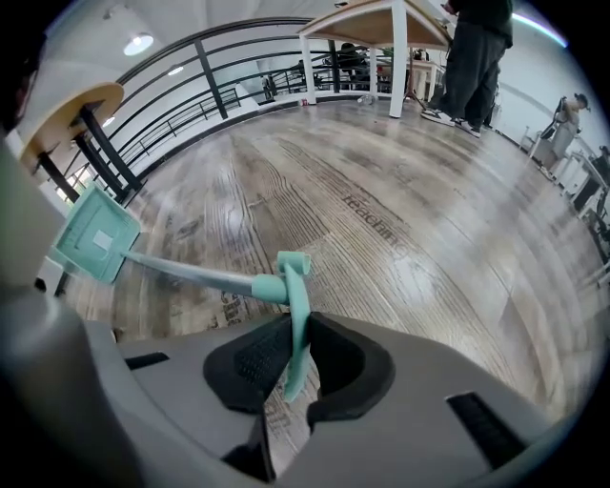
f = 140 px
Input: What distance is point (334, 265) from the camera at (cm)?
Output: Maybe 18.2 cm.
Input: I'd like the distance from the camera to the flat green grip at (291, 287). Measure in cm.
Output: Looks like 10.5 cm.
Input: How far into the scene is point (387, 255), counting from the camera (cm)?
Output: Roughly 17.7 cm.
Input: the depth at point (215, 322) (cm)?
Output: Estimated at 15.9 cm.
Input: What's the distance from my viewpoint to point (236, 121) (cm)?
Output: Looks like 104.7 cm.
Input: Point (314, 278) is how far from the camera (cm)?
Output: Looks like 17.6 cm.
